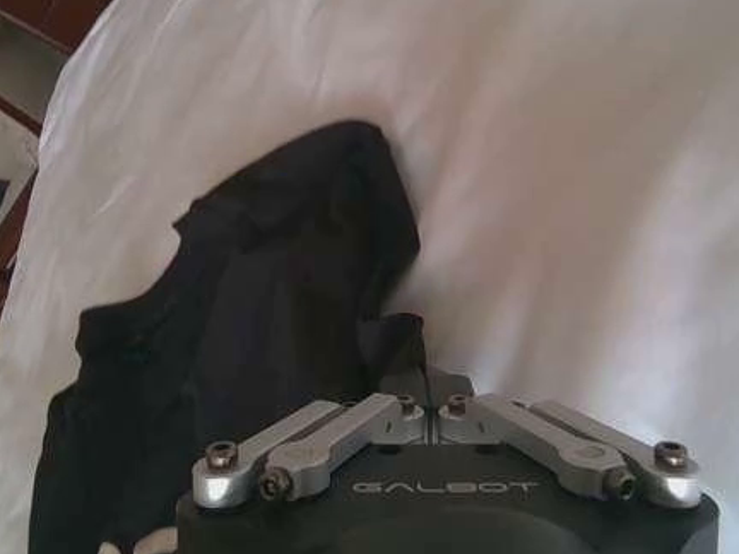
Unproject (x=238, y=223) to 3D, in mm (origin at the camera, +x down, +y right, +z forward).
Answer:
(-32, -76, 390)

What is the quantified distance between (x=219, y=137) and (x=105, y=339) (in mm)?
179

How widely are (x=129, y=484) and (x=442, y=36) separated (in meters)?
0.31

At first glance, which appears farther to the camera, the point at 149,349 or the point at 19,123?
the point at 19,123

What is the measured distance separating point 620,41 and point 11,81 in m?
3.02

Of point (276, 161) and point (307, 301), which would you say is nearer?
point (307, 301)

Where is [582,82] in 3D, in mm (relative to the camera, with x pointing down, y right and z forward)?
(-76, 84, 256)

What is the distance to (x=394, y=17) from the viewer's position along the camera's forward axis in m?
0.40

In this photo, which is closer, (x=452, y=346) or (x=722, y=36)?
(x=722, y=36)

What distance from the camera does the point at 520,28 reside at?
0.30 meters

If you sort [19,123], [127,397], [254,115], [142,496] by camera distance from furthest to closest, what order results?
[19,123] → [254,115] → [127,397] → [142,496]

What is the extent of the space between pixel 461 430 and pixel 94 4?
9.911 feet

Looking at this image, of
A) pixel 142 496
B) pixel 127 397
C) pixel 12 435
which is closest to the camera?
pixel 142 496

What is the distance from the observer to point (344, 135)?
35.6 centimetres

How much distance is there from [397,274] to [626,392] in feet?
0.46

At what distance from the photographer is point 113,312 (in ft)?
1.59

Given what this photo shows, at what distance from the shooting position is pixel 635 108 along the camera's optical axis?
0.22m

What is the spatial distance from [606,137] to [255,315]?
199mm

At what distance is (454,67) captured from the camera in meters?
0.33

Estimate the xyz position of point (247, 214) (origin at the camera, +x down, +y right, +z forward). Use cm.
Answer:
(-3.6, -7.0, 38.6)

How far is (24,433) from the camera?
59.9 cm

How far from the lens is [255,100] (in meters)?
0.51

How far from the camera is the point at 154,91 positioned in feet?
2.51
